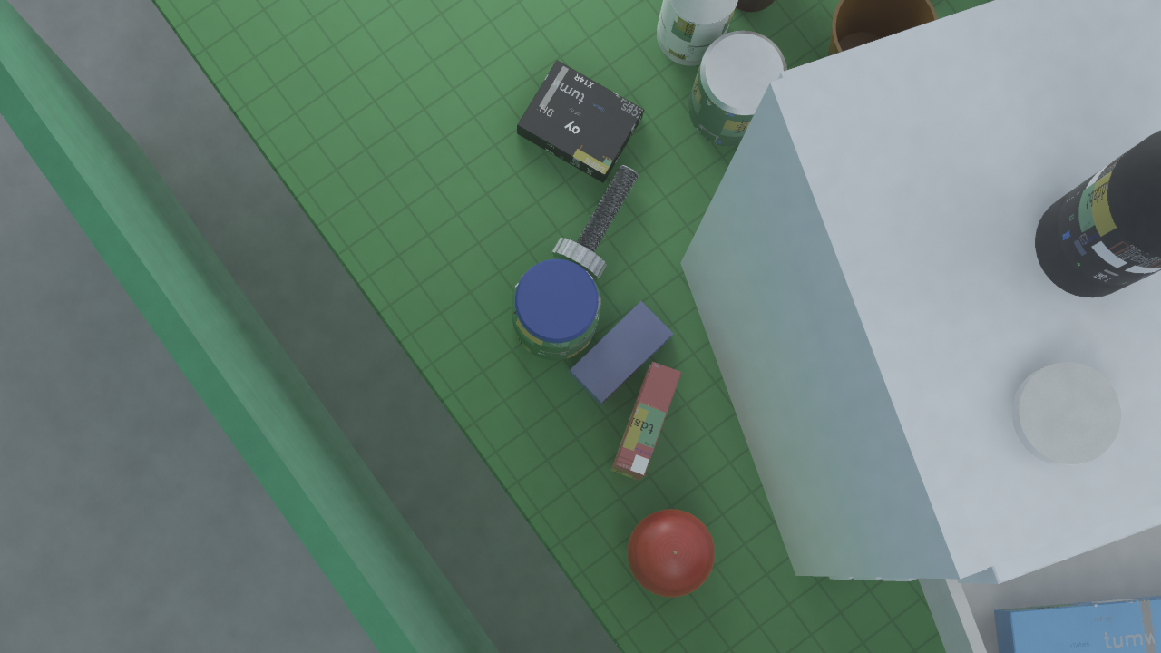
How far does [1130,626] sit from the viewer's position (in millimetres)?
1048

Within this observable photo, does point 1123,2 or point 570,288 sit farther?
point 570,288

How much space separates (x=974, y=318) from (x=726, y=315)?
0.427 meters

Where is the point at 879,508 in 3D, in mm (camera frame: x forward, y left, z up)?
(1011, -185, -113)

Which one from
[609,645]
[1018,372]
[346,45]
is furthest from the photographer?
[609,645]

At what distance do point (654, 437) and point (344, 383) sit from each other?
813mm

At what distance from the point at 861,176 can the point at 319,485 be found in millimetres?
507

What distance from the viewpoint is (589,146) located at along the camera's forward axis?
4.717ft

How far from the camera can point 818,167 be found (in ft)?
2.985

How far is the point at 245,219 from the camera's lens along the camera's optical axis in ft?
6.928

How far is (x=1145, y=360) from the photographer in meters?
0.900

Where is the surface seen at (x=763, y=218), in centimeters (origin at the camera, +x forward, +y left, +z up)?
(105.5, -11.8, 7.0)

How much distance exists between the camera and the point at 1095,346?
0.900 meters

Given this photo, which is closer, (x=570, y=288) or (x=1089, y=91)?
(x=1089, y=91)

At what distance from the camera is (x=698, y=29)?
138.3 cm

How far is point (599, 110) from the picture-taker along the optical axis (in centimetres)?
144.3

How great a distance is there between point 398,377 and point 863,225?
125.0 centimetres
